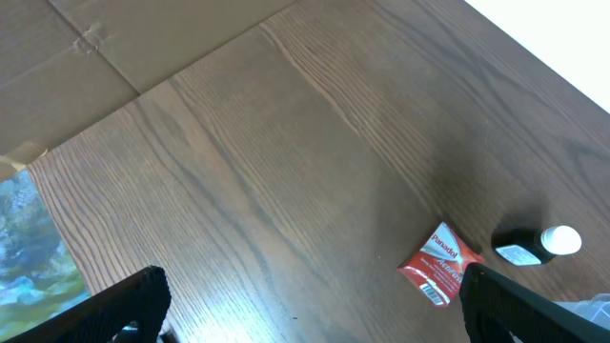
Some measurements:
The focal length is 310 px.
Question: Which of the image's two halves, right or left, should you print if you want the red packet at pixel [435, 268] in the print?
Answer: Right.

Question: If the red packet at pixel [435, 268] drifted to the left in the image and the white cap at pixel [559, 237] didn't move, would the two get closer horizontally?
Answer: No.

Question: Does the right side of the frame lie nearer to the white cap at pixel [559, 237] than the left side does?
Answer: Yes.

